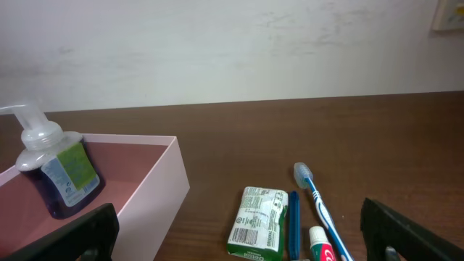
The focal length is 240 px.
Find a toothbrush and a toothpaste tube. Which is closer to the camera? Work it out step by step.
Toothbrush: pixel (303, 175), depth ≈ 32.5 cm
Toothpaste tube: pixel (321, 246), depth ≈ 22.9 cm
Depths: 22.9 < 32.5
Closer to the camera: toothpaste tube
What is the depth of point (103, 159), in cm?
36.5
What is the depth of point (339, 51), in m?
0.54
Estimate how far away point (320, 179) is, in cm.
34.4
